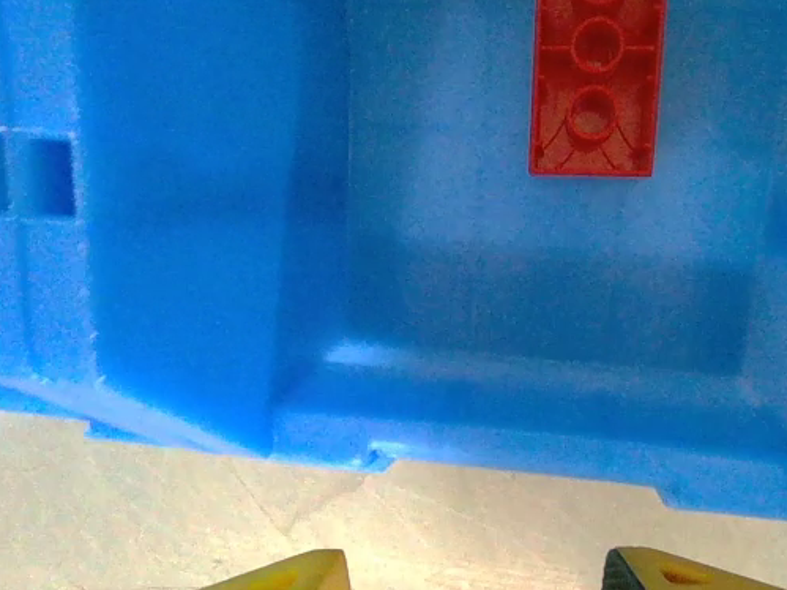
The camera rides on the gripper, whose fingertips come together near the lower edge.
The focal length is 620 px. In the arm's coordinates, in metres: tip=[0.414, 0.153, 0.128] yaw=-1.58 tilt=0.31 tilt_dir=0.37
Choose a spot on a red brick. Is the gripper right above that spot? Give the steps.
Red brick: at (596, 73)
Where the gripper would land: (504, 455)
Offset right in the image ≈ 0.022 m
Offset up in the image ≈ 0.092 m
Image right, in the arm's axes = (cos(yaw), sin(yaw)) = (cos(-1.58), sin(-1.58)) = (-0.009, -1.000)
Image up, in the arm's axes = (-sin(yaw), cos(yaw)) = (1.000, -0.009)
Move = offset right × image right + offset up × image up = 0.022 × (-0.009, -1.000) + 0.092 × (1.000, -0.009) = (0.092, -0.023) m
Target = tip + move = (0.414, 0.153) + (0.092, -0.023) = (0.506, 0.130) m
Length of the move = √(0.092² + (-0.023)²) = 0.095 m
Lined up (within 0.02 m)? 0.095 ≥ 0.02, so no
